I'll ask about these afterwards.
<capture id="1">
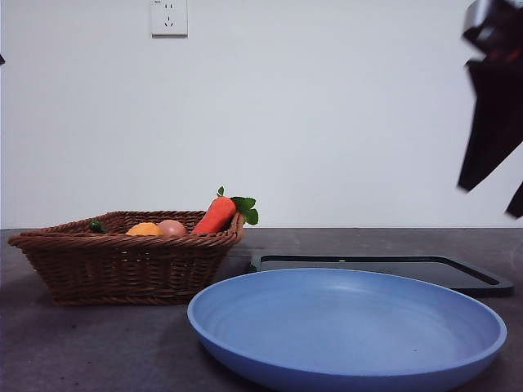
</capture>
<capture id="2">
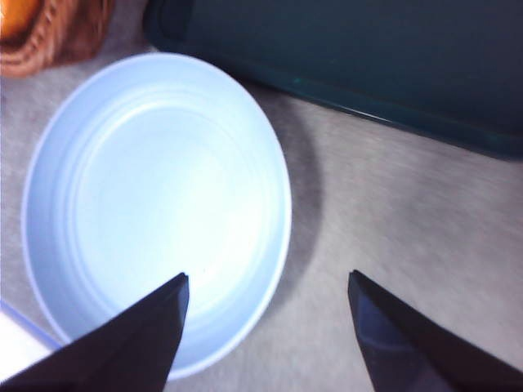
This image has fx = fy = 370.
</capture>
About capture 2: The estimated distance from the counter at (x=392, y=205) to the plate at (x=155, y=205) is 0.156 m.
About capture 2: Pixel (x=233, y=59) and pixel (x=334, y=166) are 0.097 m apart.
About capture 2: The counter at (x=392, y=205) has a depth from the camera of 0.203 m.
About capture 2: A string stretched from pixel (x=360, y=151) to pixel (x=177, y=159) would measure 0.123 m.
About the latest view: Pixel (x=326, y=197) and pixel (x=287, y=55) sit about 0.093 m from each other.
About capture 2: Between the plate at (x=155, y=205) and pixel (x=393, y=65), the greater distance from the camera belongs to the plate at (x=155, y=205).
